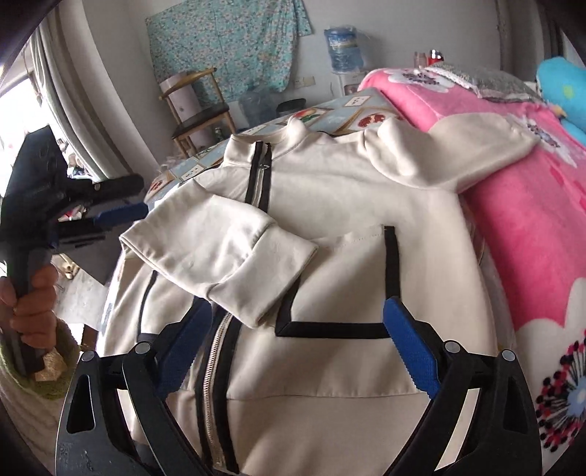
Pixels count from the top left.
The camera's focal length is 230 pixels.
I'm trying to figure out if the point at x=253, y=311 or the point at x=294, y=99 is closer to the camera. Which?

The point at x=253, y=311

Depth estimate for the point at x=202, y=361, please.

17.1 cm

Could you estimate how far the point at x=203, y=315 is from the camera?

9.5 cm

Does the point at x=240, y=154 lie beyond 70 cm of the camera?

No

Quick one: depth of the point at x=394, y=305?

9.5 cm

